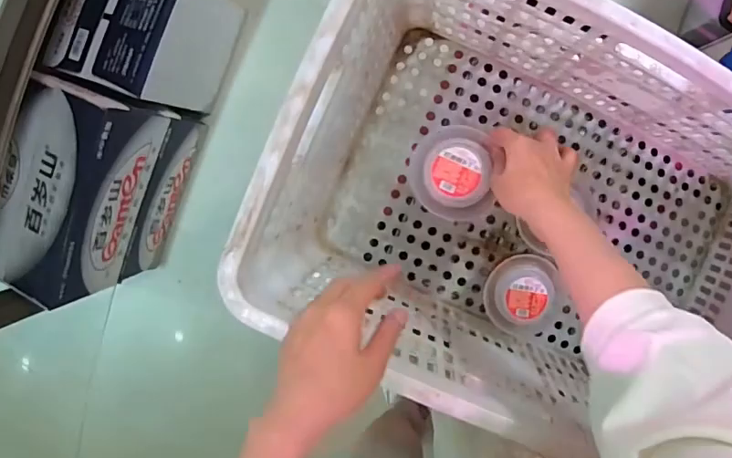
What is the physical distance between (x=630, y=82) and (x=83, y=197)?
823mm

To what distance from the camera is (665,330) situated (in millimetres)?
341

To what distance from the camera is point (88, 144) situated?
2.720 ft

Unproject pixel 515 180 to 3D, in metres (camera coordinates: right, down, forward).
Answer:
(0.134, -0.045, 0.494)

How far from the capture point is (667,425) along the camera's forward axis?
0.288 meters

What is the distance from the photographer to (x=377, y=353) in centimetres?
37.6

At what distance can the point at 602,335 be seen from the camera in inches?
15.04

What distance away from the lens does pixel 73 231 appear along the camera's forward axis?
865 millimetres

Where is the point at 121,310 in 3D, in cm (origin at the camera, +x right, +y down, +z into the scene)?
(-64.0, 20.3, 135.3)

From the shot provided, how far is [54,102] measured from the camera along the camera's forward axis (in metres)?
0.821

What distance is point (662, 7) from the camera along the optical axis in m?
1.173

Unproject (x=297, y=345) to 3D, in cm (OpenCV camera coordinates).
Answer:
(-4.5, 7.6, 36.0)

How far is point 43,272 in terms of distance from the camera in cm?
86.3
